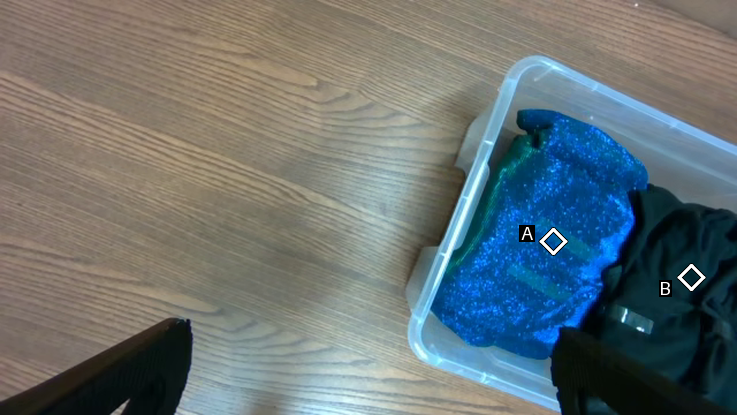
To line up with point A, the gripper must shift right.
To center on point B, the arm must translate right.
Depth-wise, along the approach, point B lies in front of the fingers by 0.195 m.
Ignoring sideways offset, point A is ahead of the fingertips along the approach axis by 0.211 m.
